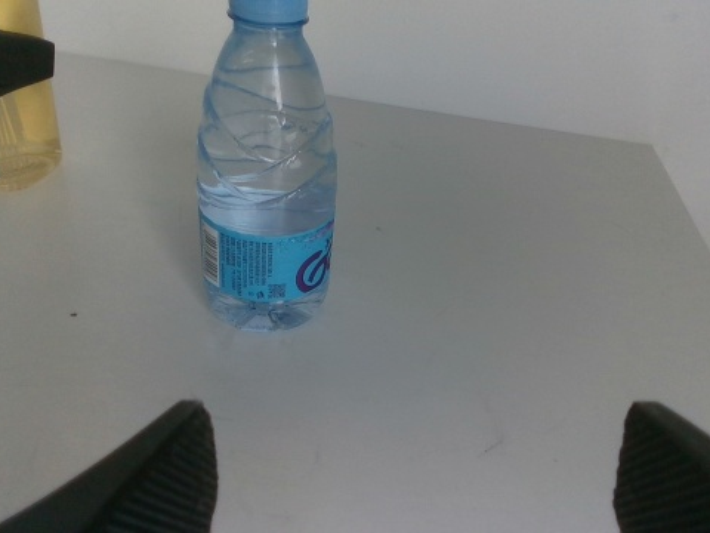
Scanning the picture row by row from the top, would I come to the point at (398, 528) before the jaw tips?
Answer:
no
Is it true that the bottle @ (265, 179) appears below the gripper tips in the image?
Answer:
no
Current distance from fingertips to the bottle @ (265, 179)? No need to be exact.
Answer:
around 20 cm
